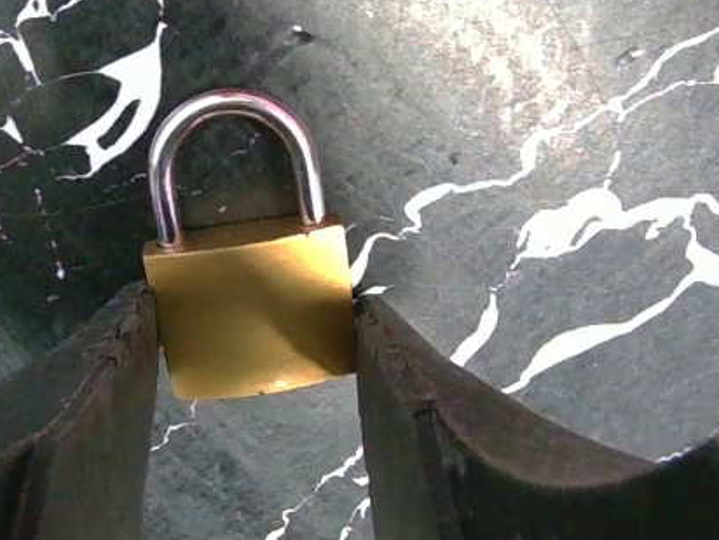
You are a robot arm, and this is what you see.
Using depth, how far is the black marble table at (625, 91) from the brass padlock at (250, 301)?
7.9 cm
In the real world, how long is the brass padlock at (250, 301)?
5.8 cm
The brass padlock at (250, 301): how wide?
3.7 cm
